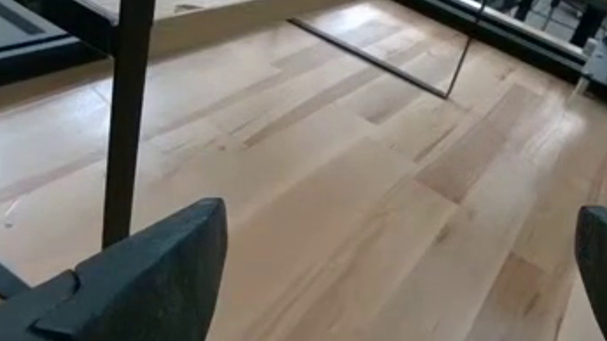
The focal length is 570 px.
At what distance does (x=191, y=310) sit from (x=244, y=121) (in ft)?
1.086

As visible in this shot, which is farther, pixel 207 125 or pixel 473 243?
pixel 207 125

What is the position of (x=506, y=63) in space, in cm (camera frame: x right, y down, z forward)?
(25.2, -13.2, 67.6)

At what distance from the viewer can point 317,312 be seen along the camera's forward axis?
0.288 meters

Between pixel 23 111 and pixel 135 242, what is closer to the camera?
pixel 135 242

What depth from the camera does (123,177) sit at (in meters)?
0.182

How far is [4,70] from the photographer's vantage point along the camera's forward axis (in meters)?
0.384

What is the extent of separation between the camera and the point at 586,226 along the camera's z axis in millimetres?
101

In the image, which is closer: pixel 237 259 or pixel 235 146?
pixel 237 259

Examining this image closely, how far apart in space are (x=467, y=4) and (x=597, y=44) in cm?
18.3

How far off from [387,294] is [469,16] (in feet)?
1.782

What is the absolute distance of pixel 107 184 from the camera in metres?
0.183

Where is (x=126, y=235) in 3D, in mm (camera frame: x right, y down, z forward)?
(-59, 21, 199)

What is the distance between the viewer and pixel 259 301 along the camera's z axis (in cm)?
28.5

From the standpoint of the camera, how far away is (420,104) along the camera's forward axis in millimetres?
516

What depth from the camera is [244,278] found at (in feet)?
0.965

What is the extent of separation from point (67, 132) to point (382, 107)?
0.253 m

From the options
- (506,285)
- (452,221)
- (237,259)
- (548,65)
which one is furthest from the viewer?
(548,65)

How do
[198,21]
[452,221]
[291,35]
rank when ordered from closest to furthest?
[198,21]
[452,221]
[291,35]

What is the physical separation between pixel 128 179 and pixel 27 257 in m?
0.120

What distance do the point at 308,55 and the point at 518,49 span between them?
12.67 inches

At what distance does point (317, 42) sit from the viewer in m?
0.575

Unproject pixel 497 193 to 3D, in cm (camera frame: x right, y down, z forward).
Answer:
(14.7, 1.7, 42.0)
